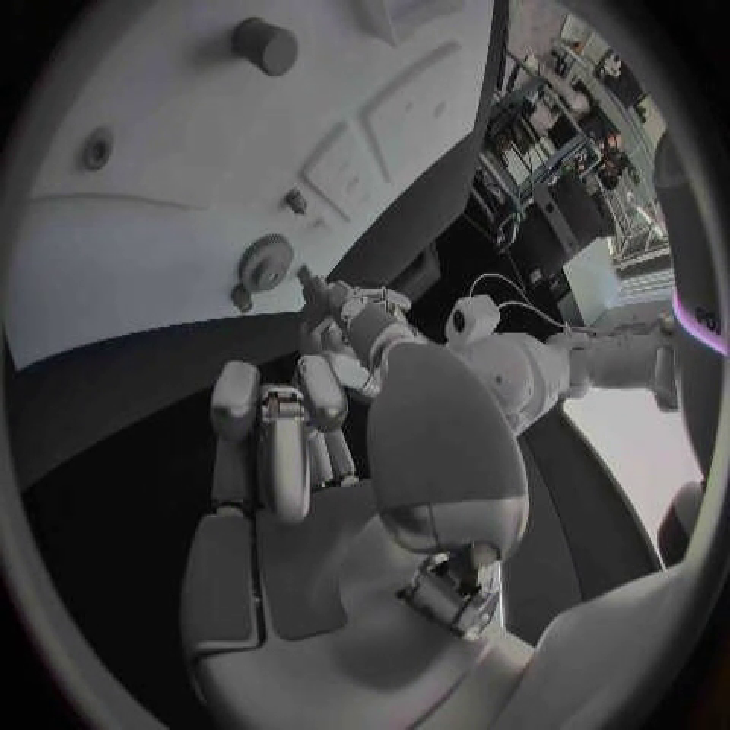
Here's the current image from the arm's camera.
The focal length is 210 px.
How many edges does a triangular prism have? Nine edges
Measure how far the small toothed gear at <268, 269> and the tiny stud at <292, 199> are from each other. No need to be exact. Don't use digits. six centimetres
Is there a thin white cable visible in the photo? Yes, a thin white cable curves out near the white arm on the right.
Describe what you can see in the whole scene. A grey robotic hand fills the lower part of a round, wide-angle view, with another robotic hand and arm beyond it. Above them is a pale board with a toothed wheel, a cylinder and other small raised parts. A cluttered area with frames and equipment is in the background at the upper right.
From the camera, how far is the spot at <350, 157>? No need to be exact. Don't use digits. fifteen centimetres
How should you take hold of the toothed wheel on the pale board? Gently, by its outer rim
